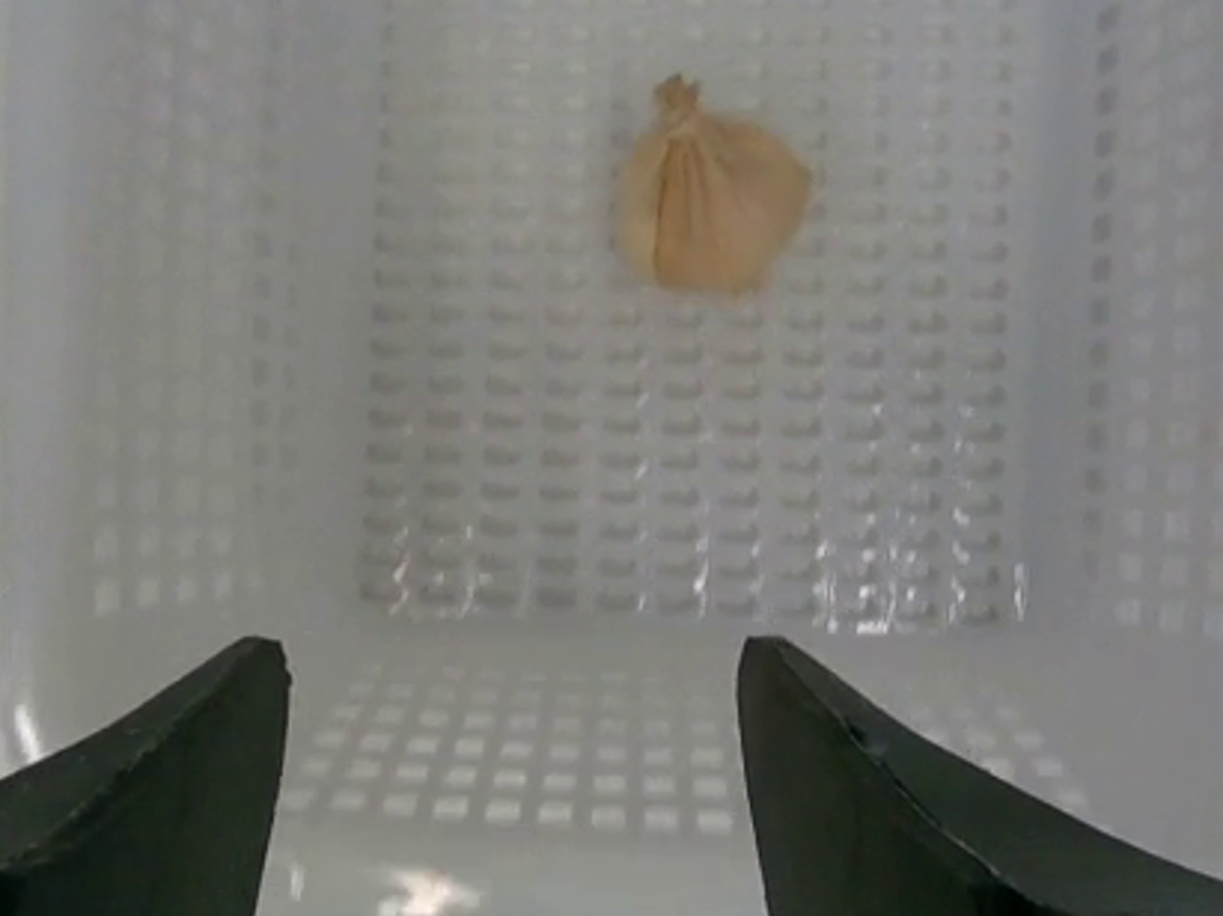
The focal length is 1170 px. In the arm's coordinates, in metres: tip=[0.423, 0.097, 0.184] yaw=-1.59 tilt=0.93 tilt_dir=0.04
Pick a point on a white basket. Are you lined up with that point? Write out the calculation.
White basket: at (540, 804)
Where the gripper would land, going straight down: (564, 611)
Gap right in the image ≈ -0.001 m
Gap up in the image ≈ -0.036 m
Image right, in the arm's axes = (cos(yaw), sin(yaw)) = (cos(-1.59), sin(-1.59)) = (-0.019, -1.000)
Image up, in the arm's axes = (-sin(yaw), cos(yaw)) = (1.000, -0.019)
Move = gap right × image right + gap up × image up = -0.001 × (-0.019, -1.000) + (-0.036) × (1.000, -0.019) = (-0.036, 0.002) m
Target = tip + move = (0.423, 0.097) + (-0.036, 0.002) = (0.387, 0.099) m
Distance to move = √((-0.036)² + 0.002²) = 0.036 m
Lined up (within 0.02 m)? 0.036 ≥ 0.02, so no
